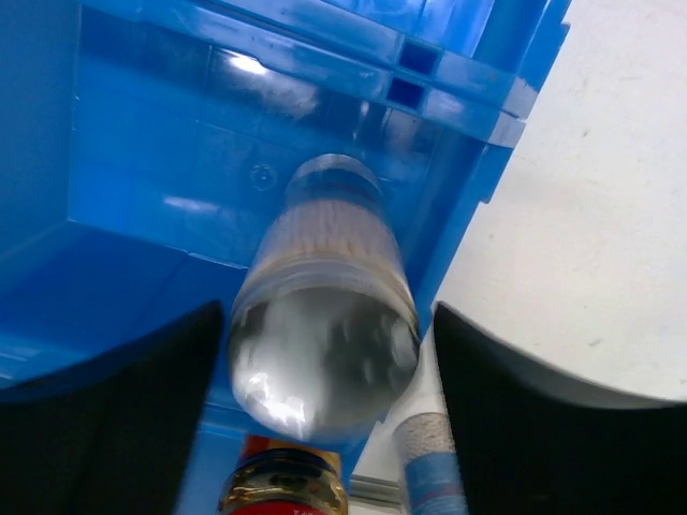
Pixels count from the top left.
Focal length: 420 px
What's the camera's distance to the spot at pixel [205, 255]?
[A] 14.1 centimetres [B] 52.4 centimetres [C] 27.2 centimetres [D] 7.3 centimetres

[C]

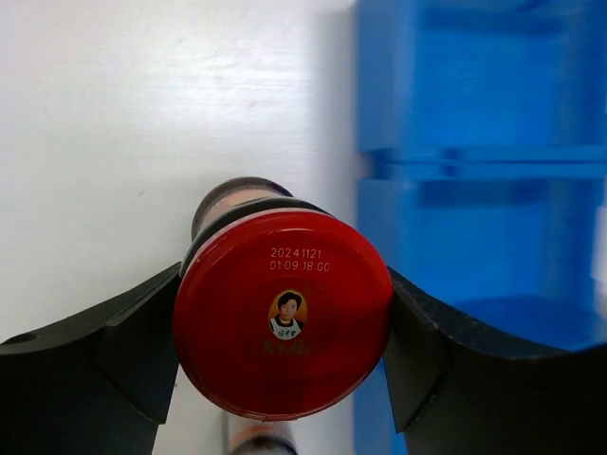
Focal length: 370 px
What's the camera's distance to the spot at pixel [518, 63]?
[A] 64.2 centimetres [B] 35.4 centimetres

[B]

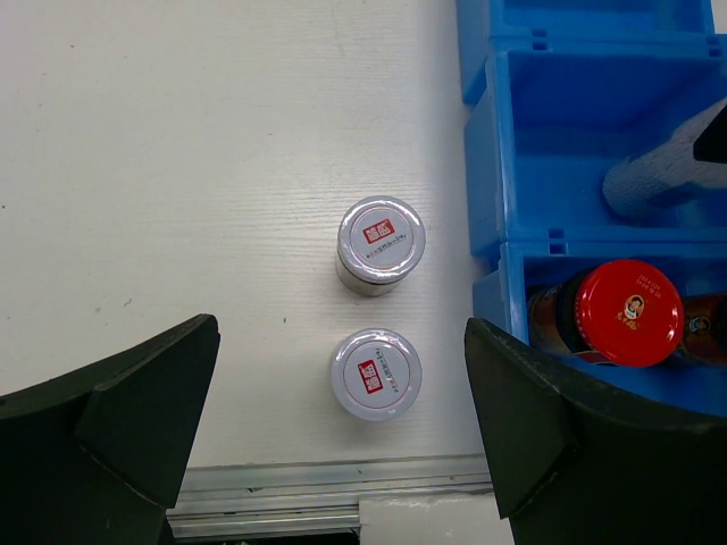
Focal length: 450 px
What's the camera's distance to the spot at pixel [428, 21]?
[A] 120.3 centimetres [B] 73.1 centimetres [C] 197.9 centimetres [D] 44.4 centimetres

[D]

